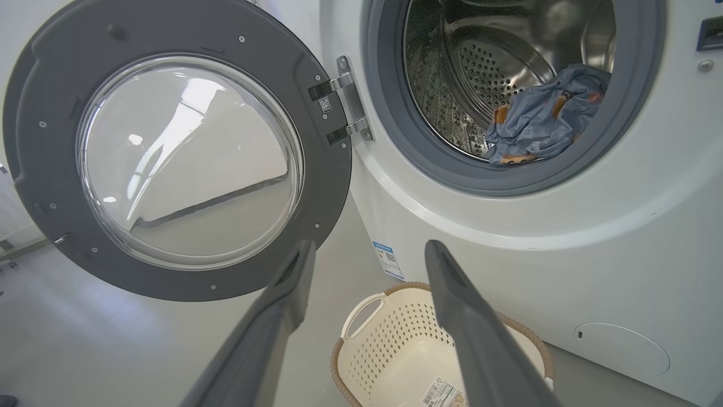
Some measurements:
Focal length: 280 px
I want the one farther from the camera, the point at (x=358, y=250) or the point at (x=303, y=151).

the point at (x=358, y=250)

The point at (x=274, y=228) is less than 100cm from camera, true? Reply YES or NO.

YES

Checking: how far is the point at (x=612, y=152) from the point at (x=632, y=18)? [centimeters]

11.1cm

